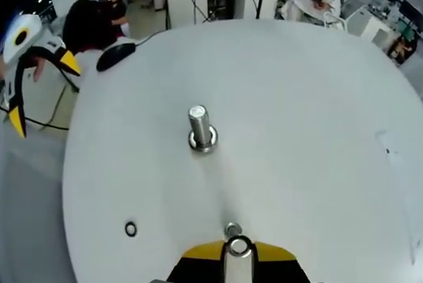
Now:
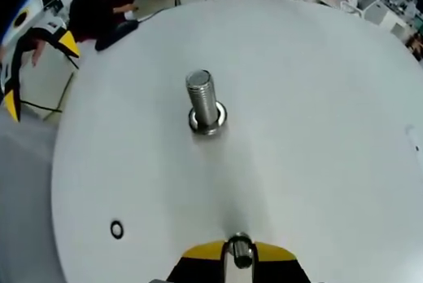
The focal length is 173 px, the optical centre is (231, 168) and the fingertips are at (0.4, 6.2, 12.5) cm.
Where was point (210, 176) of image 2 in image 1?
[207, 184]
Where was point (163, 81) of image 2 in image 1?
[163, 105]
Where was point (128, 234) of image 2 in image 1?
[141, 233]
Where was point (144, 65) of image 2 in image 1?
[145, 89]
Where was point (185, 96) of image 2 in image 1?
[184, 121]
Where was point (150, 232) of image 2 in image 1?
[160, 229]
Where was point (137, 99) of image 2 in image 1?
[141, 120]
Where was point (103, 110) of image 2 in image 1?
[110, 128]
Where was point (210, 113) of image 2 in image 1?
[205, 135]
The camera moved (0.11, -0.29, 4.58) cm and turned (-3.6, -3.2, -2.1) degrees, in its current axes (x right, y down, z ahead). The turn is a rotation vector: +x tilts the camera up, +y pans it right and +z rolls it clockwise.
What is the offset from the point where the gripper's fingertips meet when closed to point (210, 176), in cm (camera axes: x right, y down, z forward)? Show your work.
In image 1: (207, 184)
Lens distortion: small
Without the rotation = (207, 184) rotated by (3.6, 3.2, 2.1) degrees = (216, 172)
Disparity in x = 216 − 210 = 6 px, too small to triangulate
Estimated depth ≈ 15.6 cm
Right of the camera = (x − centre x) × depth / focal length = (210 − 231) × 15.6 / 173 = -1.9 cm
Down from the camera = (y − centre y) × depth / focal length = (176 − 168) × 15.6 / 173 = 0.7 cm
From the fingertips = (right, down, depth) − fingertips = (-1.9, 0.7, 15.6) − (0.4, 6.2, 12.5) = (-2.3, -5.5, 3.1) cm
Between the fingers? no
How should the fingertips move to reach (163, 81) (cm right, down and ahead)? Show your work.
In image 1: (163, 105)
Lens distortion: too large to triangulate
Estimated depth ≈ 18.9 cm
Right of the camera ≈ -8.8 cm
Down from the camera ≈ -11.1 cm
From the fingertips = (right, down, depth) − fingertips = (-8.8, -11.1, 18.9) − (0.4, 6.2, 12.5) = (-9.2, -17.3, 6.4) cm
Between the fingers? no
